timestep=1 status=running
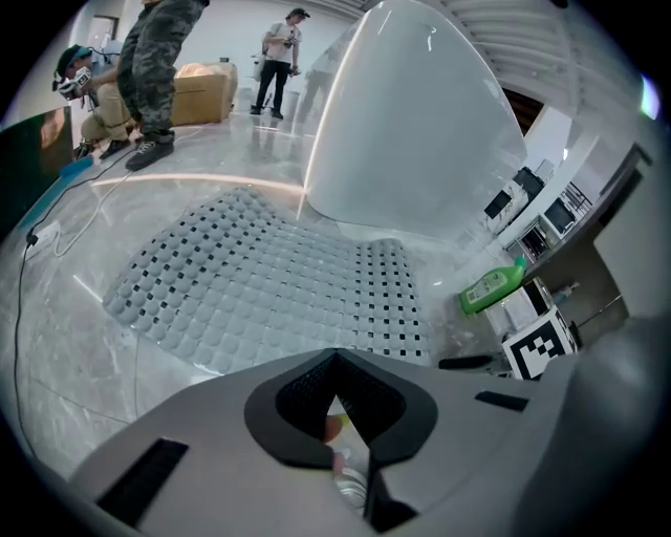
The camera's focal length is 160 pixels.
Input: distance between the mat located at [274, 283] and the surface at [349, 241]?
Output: About 0.224m.
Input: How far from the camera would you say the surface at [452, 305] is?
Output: About 0.403m.
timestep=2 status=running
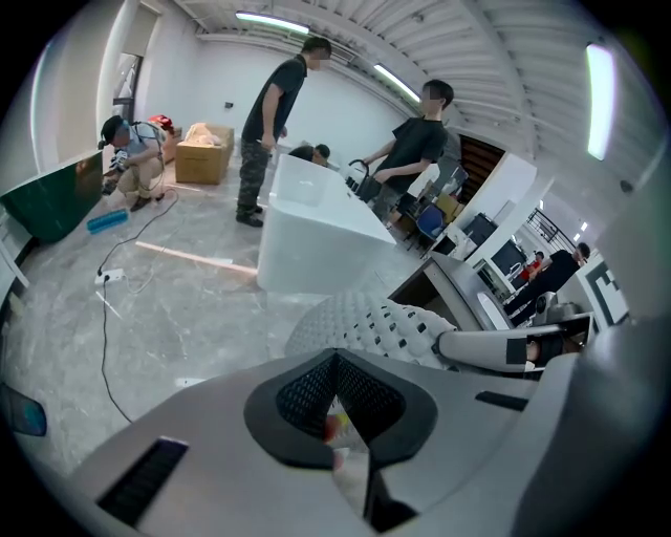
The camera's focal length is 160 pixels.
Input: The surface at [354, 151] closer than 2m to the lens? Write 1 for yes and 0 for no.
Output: 0
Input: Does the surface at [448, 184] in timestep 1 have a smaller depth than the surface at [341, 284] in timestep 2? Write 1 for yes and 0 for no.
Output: 1
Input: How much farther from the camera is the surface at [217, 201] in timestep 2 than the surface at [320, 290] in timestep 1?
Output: 1.078m.
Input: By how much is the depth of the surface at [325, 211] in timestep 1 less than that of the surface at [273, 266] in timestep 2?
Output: 0.405m.
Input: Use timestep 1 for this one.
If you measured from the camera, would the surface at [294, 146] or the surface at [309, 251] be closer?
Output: The surface at [309, 251].
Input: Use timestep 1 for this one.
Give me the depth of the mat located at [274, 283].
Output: About 0.267m.
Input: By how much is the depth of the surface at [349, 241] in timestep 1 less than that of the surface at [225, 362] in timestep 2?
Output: 0.202m.
